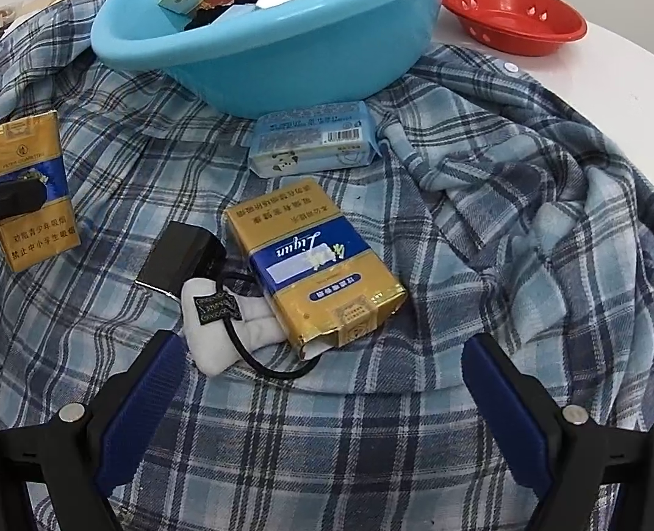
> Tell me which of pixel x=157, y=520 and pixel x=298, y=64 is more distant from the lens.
Pixel x=298, y=64
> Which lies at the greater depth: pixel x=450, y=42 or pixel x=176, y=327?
Pixel x=450, y=42
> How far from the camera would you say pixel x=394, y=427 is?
15.4 cm
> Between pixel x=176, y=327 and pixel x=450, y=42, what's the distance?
33.5 cm
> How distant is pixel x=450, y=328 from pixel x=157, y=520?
17.1 cm
